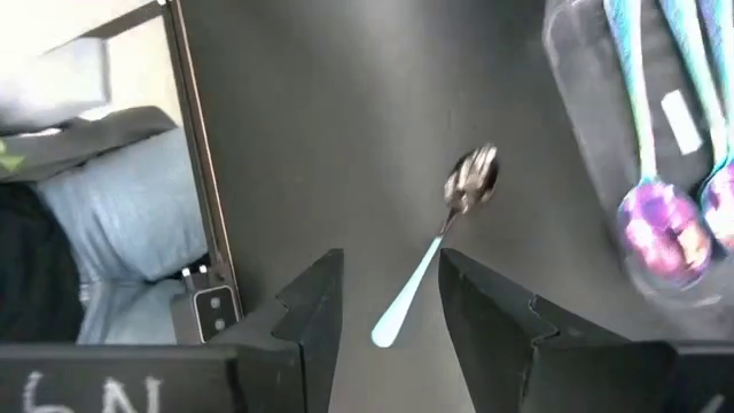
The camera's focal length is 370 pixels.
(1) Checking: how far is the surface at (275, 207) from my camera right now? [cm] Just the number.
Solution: 32.9
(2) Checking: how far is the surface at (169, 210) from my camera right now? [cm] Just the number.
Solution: 40.6
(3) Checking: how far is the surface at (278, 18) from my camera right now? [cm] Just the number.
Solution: 33.5
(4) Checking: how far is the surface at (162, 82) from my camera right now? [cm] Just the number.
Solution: 36.9
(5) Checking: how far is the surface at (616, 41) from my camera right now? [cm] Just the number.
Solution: 25.6
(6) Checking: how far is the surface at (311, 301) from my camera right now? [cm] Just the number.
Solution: 7.2
